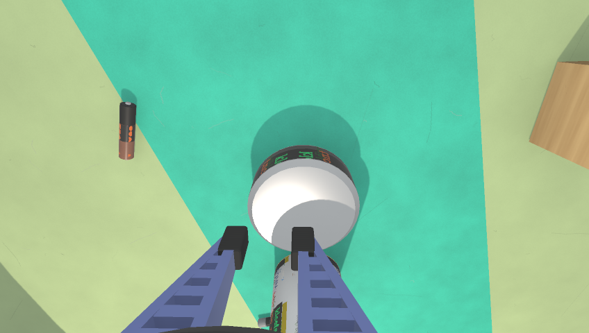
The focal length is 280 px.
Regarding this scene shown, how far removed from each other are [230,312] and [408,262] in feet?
0.65

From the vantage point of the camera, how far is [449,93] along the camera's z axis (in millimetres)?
202

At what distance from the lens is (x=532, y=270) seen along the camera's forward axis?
277 millimetres

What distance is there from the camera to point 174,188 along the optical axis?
23.9 cm

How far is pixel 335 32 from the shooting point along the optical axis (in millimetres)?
185

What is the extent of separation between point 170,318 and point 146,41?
18.6 centimetres

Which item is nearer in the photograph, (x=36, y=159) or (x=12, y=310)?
(x=36, y=159)

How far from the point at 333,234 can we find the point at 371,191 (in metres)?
0.05

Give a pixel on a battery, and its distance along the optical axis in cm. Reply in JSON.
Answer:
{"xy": [127, 130], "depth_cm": 20.6}

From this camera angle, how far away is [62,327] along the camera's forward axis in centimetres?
32.2

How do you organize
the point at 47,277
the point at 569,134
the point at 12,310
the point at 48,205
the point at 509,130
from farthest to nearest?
the point at 12,310 → the point at 47,277 → the point at 48,205 → the point at 509,130 → the point at 569,134

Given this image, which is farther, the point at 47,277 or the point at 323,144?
the point at 47,277

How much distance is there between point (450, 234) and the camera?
0.26 meters

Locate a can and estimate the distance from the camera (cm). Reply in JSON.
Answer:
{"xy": [303, 196], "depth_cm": 20.0}

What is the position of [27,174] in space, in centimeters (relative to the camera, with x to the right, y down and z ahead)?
(-22.7, 0.7, 23.5)

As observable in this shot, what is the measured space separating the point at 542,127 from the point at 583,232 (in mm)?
134

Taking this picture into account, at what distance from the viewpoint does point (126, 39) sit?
188 millimetres

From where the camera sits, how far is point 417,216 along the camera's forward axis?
0.816 ft

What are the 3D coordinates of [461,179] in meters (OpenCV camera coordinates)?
(0.140, 0.011, 0.232)
